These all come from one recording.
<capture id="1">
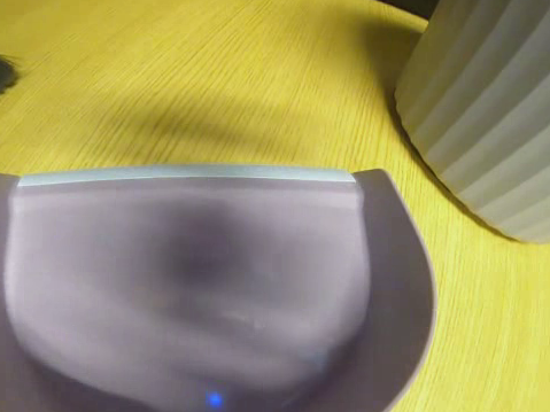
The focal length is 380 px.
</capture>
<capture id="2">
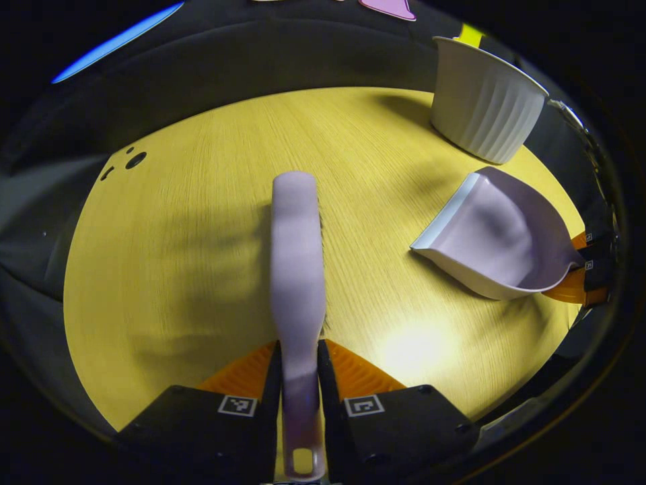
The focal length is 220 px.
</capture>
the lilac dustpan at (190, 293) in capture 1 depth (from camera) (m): 0.150
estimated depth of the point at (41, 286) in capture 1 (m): 0.134
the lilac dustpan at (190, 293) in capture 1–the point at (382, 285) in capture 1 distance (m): 0.089
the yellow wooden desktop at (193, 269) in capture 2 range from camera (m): 0.172
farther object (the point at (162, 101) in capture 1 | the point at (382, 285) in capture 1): point at (162, 101) in capture 1
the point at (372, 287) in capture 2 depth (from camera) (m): 0.172
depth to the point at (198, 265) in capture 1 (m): 0.156
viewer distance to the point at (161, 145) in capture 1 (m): 0.188
